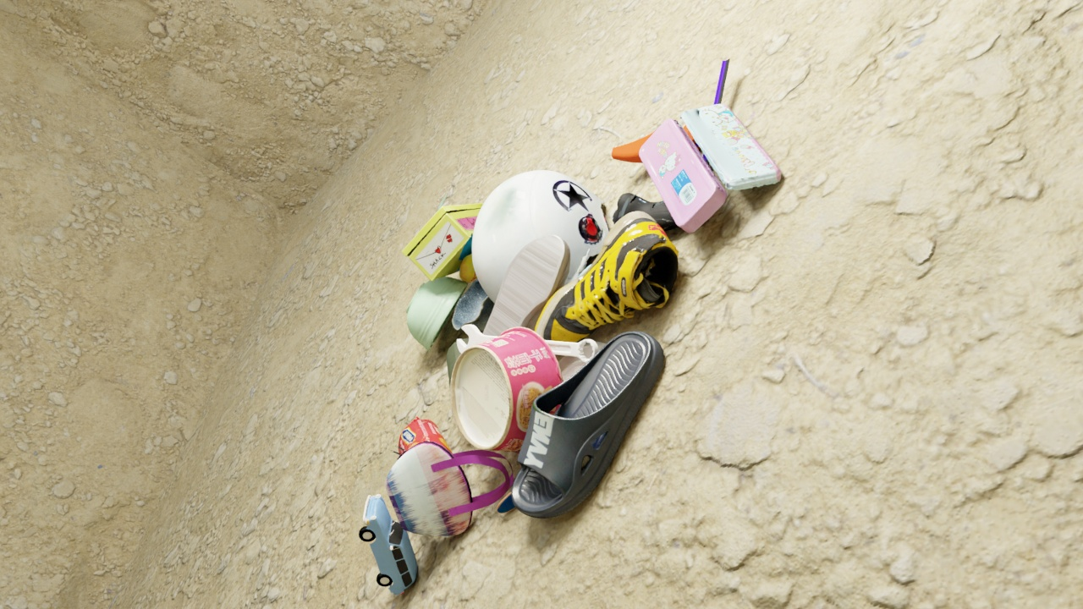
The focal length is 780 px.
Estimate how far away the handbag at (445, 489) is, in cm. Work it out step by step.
Endpoints: (386, 482), (512, 482)
Real span: about 17.3 cm
Span in pixels = 512 - 386 = 126 px
Depth = focal length * real span / span in pixels = 780 * 17.3 / 126 = 107.1 cm
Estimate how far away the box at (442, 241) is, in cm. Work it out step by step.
Endpoints: (480, 204), (420, 271)
Real span: about 17.1 cm
Span in pixels = sqrt((480 - 420)^2 + (271 - 204)^2) = 90 px
Depth = focal length * real span / span in pixels = 780 * 17.1 / 90 = 148.2 cm
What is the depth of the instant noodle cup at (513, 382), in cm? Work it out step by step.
Endpoints: (513, 327), (512, 451)
Real span: about 16.6 cm
Span in pixels = sqrt((513 - 512)^2 + (451 - 327)^2) = 124 px
Depth = focal length * real span / span in pixels = 780 * 16.6 / 124 = 104.4 cm
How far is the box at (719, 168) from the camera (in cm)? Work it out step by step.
Endpoints: (657, 189), (751, 134)
Real span: about 14.7 cm
Span in pixels = sqrt((751 - 657)^2 + (189 - 134)^2) = 109 px
Depth = focal length * real span / span in pixels = 780 * 14.7 / 109 = 105.2 cm
